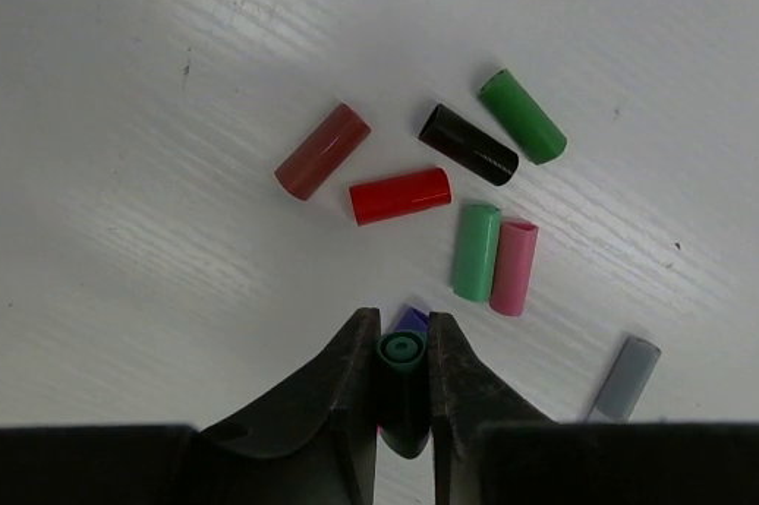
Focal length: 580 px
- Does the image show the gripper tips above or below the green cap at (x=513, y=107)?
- below
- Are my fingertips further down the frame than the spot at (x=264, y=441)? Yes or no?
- no
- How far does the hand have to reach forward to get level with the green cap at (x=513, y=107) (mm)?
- 62 millimeters
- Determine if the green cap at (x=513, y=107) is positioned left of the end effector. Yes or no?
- no
